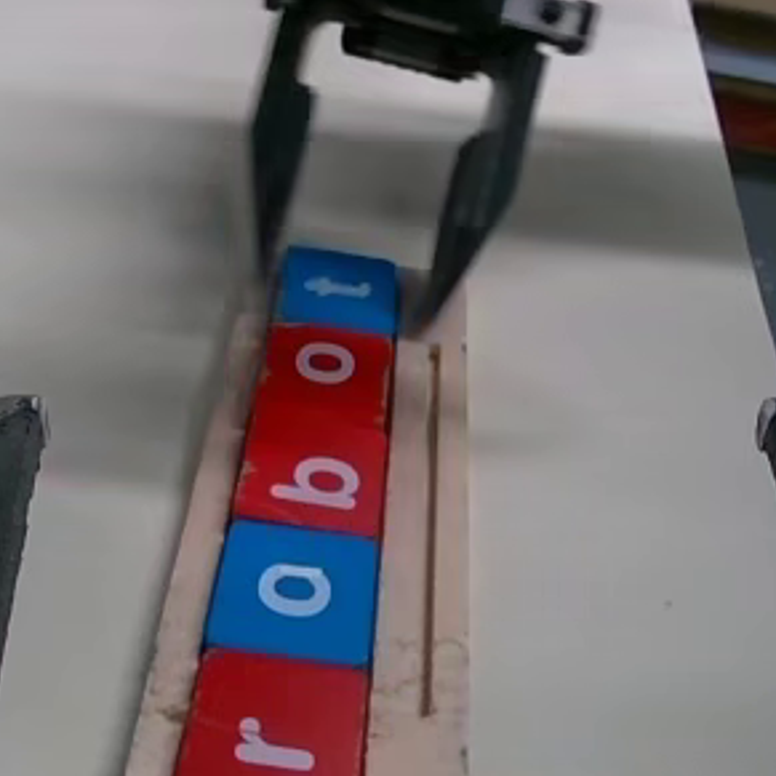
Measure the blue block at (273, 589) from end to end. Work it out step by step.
Real size: about 3.3 cm
Edge pixels: (217, 582), (373, 604)
Size in pixels = sqrt((373 - 217)^2 + (604 - 582)^2) = 158 px
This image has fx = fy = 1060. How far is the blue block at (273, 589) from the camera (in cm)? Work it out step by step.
Distance from the camera = focal length * real size / size in pixels = 1060 * 3.3 / 158 = 22.1 cm
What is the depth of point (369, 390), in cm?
26.7
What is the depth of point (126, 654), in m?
0.217
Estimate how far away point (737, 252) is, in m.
0.354
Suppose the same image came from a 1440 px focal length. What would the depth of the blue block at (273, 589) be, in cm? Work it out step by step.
Distance from the camera = focal length * real size / size in pixels = 1440 * 3.3 / 158 = 30.1 cm
